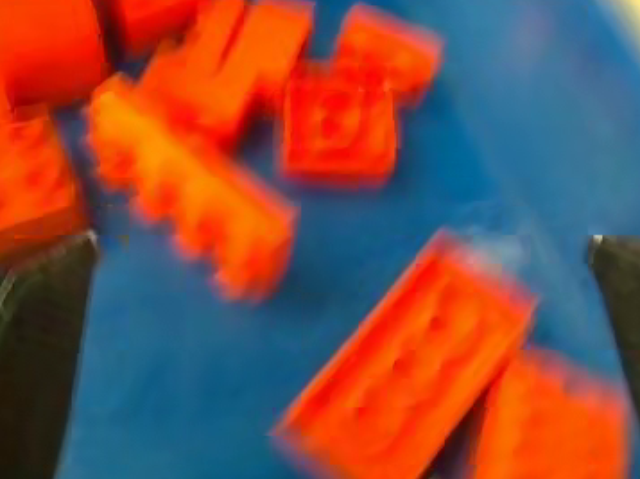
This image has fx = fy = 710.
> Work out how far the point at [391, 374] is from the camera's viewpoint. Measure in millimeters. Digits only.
169
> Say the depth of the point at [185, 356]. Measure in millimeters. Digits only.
175
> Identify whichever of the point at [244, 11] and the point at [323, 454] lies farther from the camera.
point at [244, 11]
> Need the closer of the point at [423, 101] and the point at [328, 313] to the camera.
point at [328, 313]
